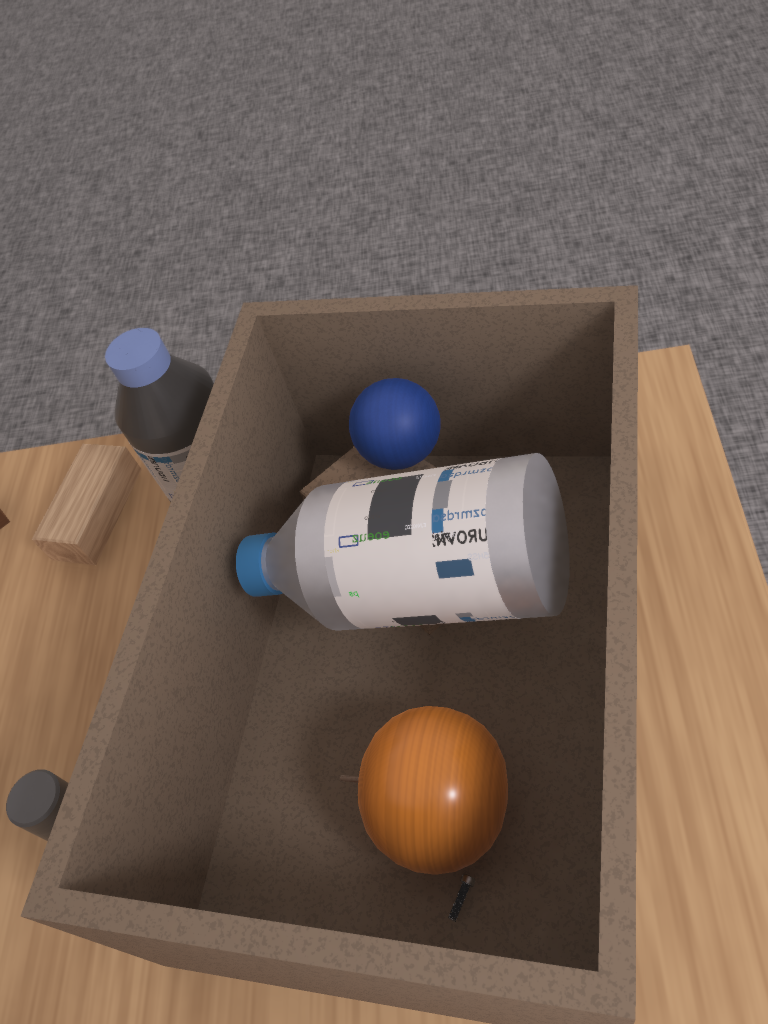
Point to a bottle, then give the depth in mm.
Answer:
[421, 548], 343 mm

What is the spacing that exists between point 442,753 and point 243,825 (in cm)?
12.6

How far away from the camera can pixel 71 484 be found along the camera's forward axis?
0.53m

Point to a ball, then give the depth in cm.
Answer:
(394, 423), 41.9 cm

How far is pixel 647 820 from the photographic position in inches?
14.96

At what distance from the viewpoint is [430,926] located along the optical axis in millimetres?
370

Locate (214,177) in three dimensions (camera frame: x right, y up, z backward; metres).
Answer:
(-0.412, 0.814, -2.084)

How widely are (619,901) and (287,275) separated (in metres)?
1.69

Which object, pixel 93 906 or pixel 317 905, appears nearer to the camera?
pixel 93 906

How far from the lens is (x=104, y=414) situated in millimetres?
1678

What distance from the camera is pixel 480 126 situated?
6.495 ft

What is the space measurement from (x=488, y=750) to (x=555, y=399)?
0.646ft

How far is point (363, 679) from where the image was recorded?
1.455 feet

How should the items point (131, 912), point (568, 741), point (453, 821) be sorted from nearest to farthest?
point (131, 912)
point (453, 821)
point (568, 741)

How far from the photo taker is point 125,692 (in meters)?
0.33

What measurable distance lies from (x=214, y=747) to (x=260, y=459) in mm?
148

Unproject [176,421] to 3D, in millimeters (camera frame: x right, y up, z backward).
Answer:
(-109, 48, -451)

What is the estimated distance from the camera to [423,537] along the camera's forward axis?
1.124 feet

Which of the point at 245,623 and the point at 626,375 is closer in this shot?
the point at 626,375
